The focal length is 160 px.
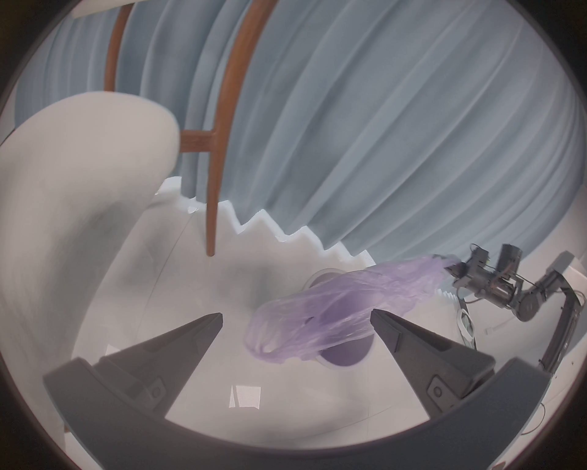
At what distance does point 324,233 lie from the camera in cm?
67.1

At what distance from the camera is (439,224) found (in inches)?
21.71

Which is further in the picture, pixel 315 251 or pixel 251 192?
pixel 315 251

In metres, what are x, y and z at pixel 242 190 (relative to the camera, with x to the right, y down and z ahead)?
(-0.173, -0.151, 0.517)

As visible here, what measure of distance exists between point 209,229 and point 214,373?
0.372m

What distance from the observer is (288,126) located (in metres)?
0.324

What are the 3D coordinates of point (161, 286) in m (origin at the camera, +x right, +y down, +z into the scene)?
(-0.370, 0.144, 0.354)

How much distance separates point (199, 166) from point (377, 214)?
0.672 metres

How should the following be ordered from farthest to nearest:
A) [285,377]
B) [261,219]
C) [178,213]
[261,219], [178,213], [285,377]

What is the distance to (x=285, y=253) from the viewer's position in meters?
0.639

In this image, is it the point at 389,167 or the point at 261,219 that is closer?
the point at 389,167

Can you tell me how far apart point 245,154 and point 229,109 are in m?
0.324

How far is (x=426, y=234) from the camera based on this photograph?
1.980 feet

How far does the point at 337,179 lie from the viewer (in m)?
0.472

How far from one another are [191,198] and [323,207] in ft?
1.687

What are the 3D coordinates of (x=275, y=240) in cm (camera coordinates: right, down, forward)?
(-7.2, 2.4, 65.2)

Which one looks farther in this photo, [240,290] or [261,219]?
[261,219]

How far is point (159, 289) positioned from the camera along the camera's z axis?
347mm

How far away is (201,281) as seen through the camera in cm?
42.6

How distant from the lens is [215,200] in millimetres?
297

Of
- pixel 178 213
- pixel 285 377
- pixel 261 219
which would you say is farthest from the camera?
pixel 261 219

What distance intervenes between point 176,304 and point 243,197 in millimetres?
385

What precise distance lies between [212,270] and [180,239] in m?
0.154
